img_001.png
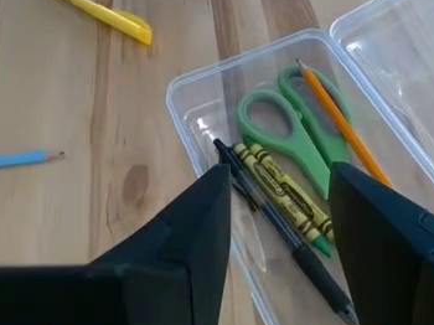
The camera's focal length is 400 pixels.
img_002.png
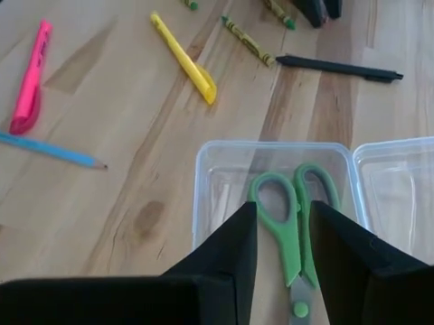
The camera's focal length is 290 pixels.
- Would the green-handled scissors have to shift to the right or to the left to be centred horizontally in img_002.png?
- Left
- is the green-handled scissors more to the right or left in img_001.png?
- Right
